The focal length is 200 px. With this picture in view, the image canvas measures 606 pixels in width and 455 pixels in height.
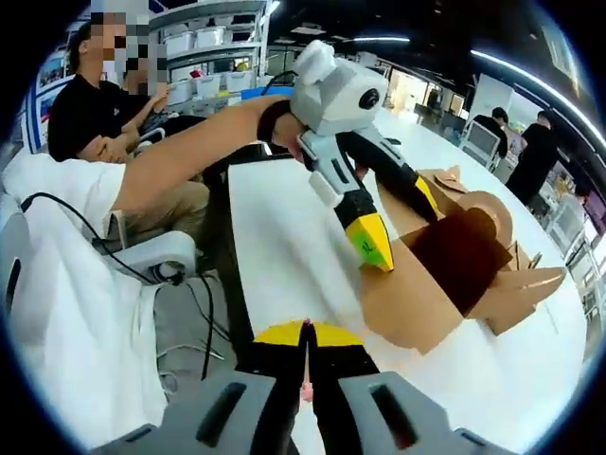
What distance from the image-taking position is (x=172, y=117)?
3.705 feet

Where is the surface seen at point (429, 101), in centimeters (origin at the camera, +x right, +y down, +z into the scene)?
(323.6, -337.9, 375.7)

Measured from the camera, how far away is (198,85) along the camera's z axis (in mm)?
1373

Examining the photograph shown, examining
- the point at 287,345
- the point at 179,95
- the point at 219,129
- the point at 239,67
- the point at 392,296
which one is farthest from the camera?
the point at 239,67

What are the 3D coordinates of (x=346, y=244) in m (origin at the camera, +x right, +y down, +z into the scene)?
(0.051, 0.020, 0.262)

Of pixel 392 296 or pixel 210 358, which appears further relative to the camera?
pixel 210 358

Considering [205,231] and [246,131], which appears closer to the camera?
[246,131]

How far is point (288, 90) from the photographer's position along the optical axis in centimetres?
88.5

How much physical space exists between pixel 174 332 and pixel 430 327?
0.29 m

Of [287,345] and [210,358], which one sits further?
[210,358]

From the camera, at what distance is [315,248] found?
0.25 meters

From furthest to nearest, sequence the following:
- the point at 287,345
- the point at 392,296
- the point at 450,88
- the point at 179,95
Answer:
the point at 450,88 → the point at 179,95 → the point at 392,296 → the point at 287,345

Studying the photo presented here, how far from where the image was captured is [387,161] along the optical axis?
0.621ft

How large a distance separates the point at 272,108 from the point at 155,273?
0.37 meters

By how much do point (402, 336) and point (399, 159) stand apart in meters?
0.17

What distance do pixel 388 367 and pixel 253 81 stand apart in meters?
2.29

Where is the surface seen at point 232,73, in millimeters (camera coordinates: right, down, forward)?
(-756, -1562, 1441)

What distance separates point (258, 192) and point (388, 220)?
0.22m

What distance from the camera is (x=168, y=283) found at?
284 millimetres

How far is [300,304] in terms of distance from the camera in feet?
0.65

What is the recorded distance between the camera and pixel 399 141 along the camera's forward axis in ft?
1.93

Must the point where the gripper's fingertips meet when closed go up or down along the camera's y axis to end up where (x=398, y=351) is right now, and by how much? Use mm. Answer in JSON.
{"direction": "down", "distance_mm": 72}

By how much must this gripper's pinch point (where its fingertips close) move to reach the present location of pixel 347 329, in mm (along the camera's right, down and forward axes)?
(30, 47, 54)

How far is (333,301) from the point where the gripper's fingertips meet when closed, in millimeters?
81

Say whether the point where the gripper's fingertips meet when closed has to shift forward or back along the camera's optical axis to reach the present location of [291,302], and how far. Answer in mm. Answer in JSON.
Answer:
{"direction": "forward", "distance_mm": 71}

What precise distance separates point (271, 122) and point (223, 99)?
1.86 m

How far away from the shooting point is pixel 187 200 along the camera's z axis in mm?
592
